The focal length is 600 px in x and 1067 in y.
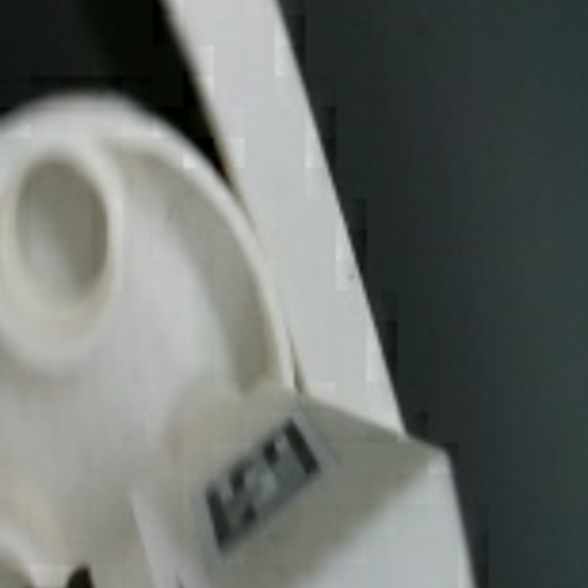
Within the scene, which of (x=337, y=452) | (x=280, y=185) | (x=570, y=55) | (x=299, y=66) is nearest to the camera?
(x=337, y=452)

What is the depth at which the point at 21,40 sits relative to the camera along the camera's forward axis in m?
0.158

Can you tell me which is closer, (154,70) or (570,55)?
(154,70)

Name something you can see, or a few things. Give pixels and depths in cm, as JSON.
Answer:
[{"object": "open socket", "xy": [51, 238], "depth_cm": 15.8}, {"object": "seat", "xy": [13, 353], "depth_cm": 15.7}, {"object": "standing leg", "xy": [318, 563], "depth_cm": 9.4}]

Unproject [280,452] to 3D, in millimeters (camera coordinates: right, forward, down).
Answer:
(-3, 124, 18)

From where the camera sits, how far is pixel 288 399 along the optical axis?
14.2 centimetres

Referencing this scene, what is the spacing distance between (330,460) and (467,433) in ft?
0.372

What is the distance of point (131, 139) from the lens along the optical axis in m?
0.144

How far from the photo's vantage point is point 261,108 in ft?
0.481

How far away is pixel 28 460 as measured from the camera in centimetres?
16.3

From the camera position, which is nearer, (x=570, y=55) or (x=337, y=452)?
(x=337, y=452)

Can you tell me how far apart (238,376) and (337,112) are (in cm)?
5.4

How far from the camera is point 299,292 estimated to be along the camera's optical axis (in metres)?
0.156

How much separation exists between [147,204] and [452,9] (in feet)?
0.329

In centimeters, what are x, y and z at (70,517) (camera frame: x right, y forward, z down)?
(-6.1, 16.8, 3.5)

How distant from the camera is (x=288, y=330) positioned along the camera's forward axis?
0.157 metres

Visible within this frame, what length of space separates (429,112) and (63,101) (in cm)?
10.9

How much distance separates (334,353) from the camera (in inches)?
6.32
